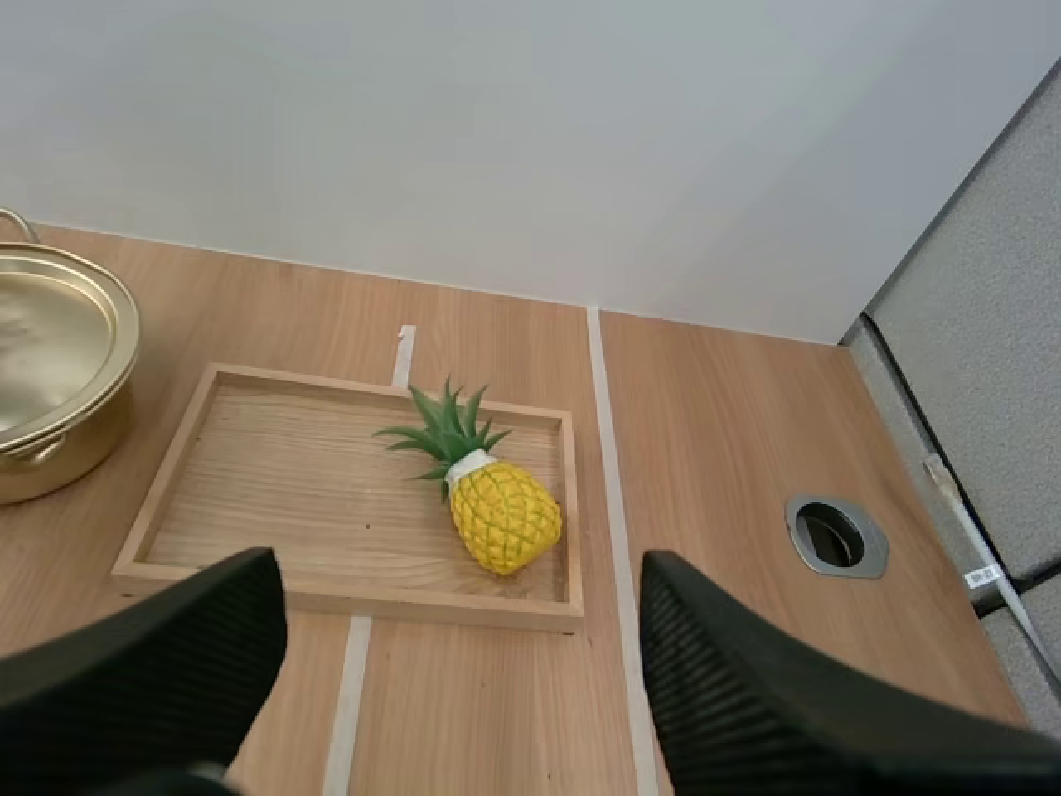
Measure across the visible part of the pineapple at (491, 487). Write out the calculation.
Actual size ≈ 13.2 cm
Edge pixels: (410, 387), (543, 550)
Size in the image = √((543 − 410)² + (550 − 387)²) = 210 px
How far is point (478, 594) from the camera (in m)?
0.391
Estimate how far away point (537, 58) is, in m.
0.434
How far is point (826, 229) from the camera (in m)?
0.546
